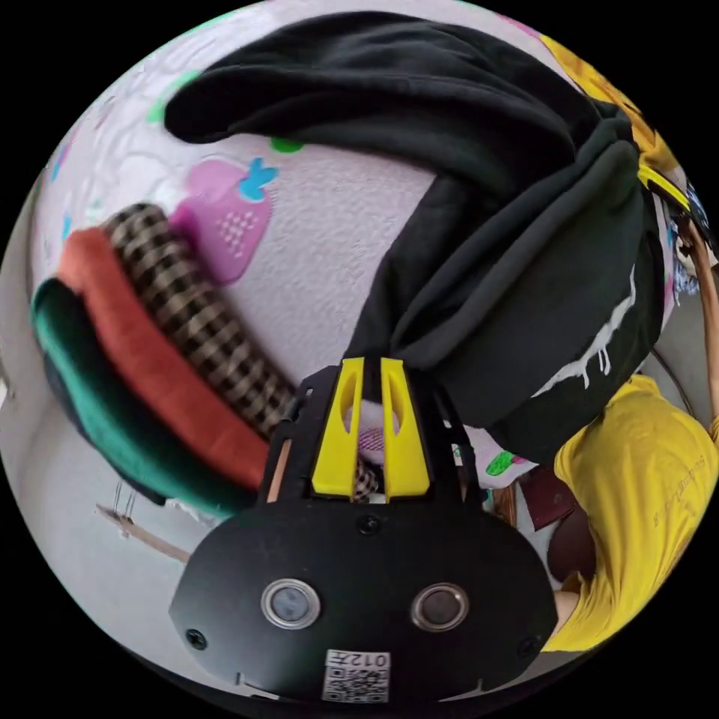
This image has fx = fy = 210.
The distance from the camera to the point at (184, 413) is 0.131 m.
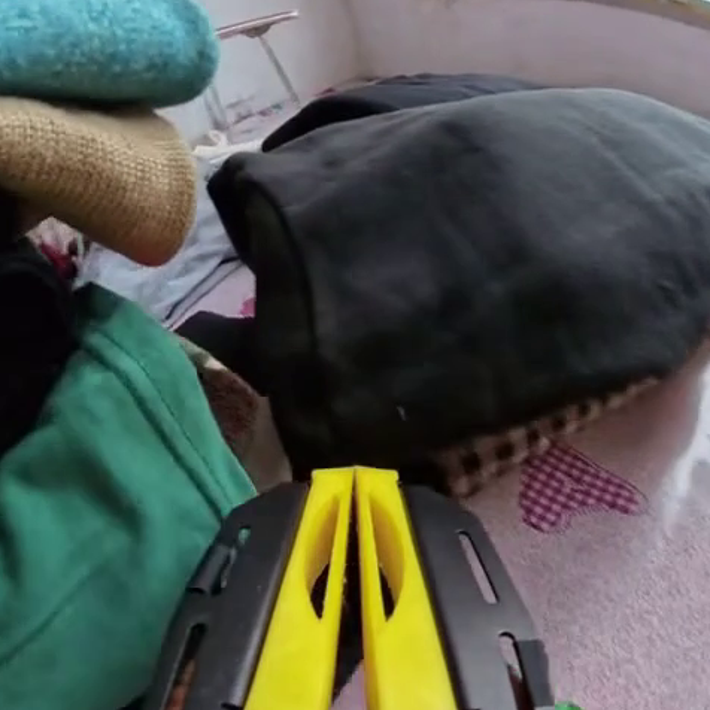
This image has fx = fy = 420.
The distance from the camera to the point at (403, 688) is 0.053 m.
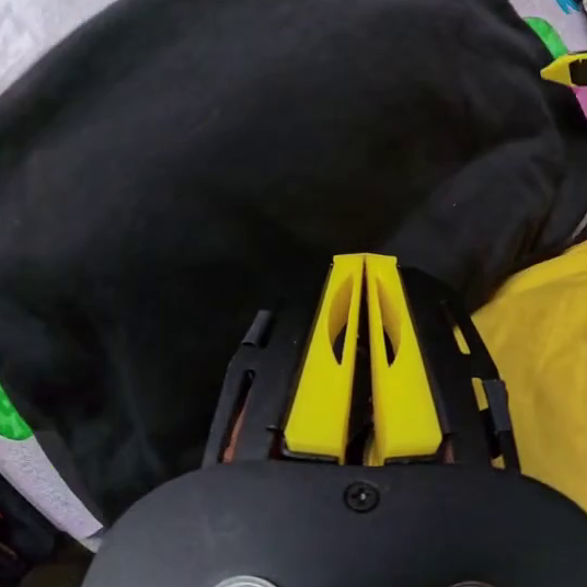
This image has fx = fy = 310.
The distance from the camera to the point at (113, 82) is 0.137 m.
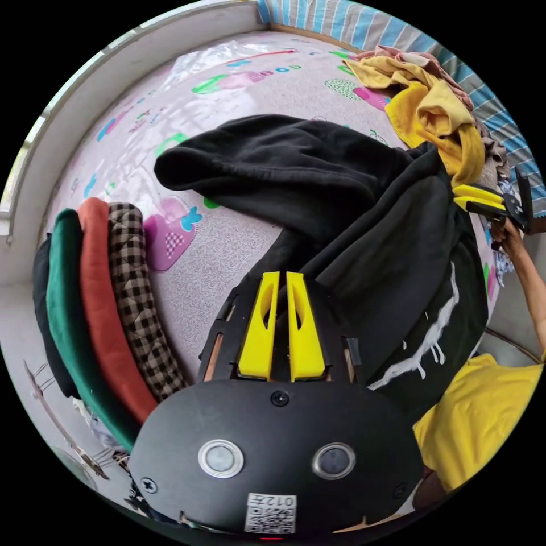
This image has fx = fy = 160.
The distance from the camera to the point at (152, 195) is 0.244 m.
